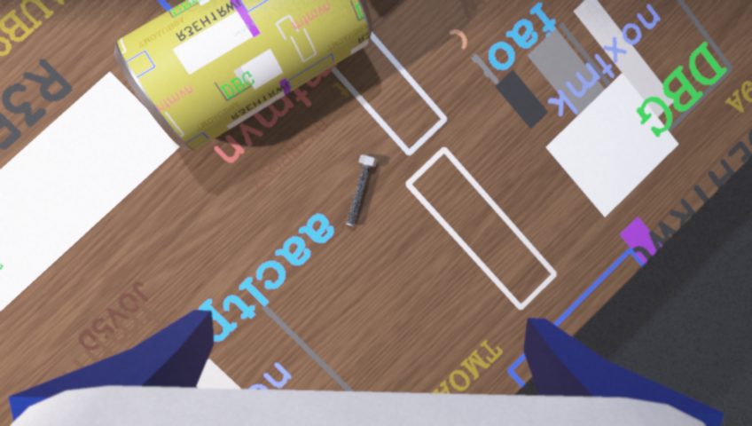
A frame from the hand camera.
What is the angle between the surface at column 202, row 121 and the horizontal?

Approximately 51°

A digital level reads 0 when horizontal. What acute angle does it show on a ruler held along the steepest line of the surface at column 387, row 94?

Approximately 0°

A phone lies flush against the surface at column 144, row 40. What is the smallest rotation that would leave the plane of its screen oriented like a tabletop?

Approximately 38°

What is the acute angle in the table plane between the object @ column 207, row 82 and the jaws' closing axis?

Approximately 34°

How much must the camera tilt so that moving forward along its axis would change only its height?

Approximately 10°

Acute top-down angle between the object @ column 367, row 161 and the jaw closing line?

Approximately 75°

